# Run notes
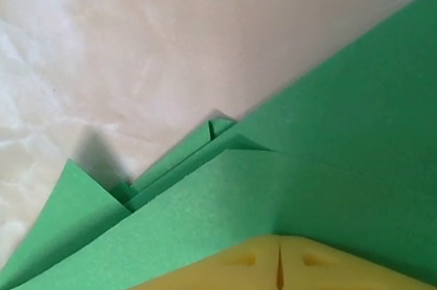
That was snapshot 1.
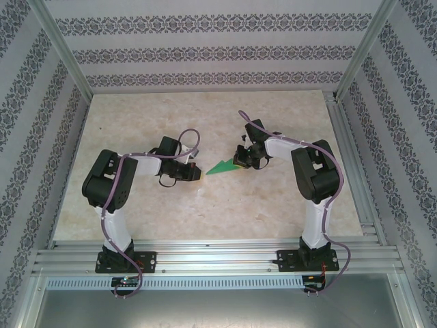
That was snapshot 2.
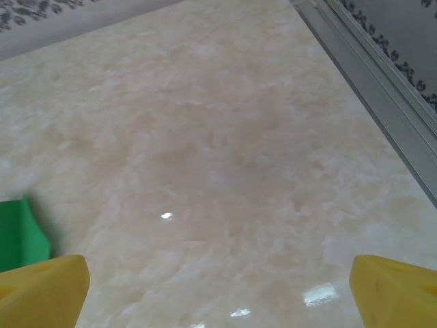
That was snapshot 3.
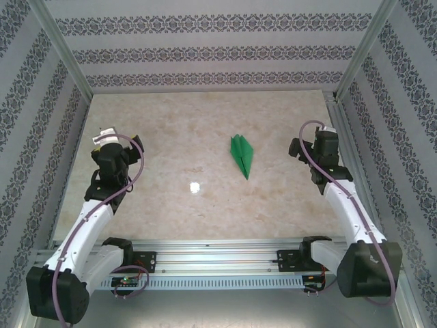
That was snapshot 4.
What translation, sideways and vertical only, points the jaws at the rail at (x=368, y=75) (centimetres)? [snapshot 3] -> right 19.2 centimeters, up 3.0 centimeters
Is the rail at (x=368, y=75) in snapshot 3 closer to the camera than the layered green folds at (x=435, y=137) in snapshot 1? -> no
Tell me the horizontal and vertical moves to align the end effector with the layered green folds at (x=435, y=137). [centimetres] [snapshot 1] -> right 2.2 centimeters, up 3.5 centimeters
